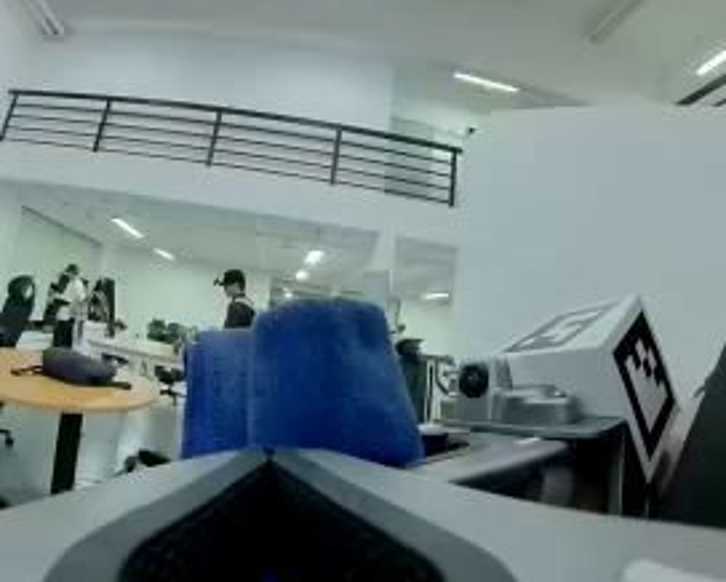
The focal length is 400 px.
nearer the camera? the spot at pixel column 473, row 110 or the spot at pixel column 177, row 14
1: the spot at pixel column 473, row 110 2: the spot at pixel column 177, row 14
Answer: 2
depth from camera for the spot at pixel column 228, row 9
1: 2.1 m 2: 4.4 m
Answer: 2
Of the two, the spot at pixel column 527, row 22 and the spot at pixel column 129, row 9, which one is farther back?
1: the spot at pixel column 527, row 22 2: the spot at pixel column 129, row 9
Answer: 1
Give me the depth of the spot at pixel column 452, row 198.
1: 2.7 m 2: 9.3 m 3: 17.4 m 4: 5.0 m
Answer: 4
